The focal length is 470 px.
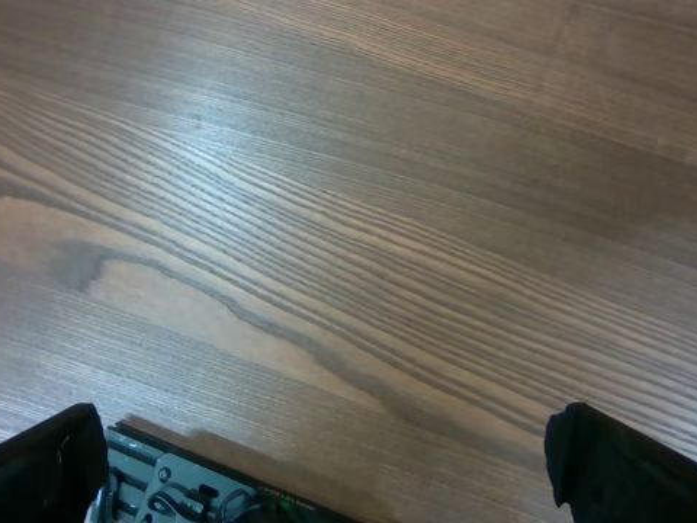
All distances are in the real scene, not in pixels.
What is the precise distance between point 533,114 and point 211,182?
0.272 metres

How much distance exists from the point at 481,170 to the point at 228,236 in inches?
8.37

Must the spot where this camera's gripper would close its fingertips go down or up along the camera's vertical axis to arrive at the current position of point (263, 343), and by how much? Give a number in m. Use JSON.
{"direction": "down", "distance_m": 0.032}

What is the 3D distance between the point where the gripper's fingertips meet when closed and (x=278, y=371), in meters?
0.287

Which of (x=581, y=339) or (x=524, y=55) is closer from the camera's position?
(x=581, y=339)

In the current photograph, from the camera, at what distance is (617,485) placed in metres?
0.080

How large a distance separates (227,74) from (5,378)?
1.032 feet

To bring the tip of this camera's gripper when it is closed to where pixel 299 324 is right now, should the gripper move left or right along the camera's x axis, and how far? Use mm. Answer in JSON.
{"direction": "left", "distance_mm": 35}

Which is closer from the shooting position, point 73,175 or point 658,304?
point 658,304

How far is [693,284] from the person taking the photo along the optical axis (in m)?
0.371

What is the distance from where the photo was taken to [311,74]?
398mm

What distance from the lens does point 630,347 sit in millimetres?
368

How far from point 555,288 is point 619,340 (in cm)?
6.2

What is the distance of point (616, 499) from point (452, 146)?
33.8 cm

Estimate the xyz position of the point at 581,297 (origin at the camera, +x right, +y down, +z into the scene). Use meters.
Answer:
(0.182, 0.028, 0.373)

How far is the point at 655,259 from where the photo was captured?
1.228ft

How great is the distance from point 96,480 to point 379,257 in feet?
0.986

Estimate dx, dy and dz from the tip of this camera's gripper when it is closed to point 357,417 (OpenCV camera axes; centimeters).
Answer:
(1.1, 8.8, 27.2)

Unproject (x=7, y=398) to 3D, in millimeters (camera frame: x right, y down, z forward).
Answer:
(-281, 113, 376)

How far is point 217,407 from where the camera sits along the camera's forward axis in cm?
37.1

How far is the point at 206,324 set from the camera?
37.8 centimetres

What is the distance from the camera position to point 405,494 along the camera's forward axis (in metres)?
0.361

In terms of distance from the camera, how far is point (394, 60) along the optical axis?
1.303 ft

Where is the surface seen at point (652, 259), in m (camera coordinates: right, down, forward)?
(0.238, -0.002, 0.374)

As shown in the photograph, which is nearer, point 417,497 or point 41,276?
point 417,497
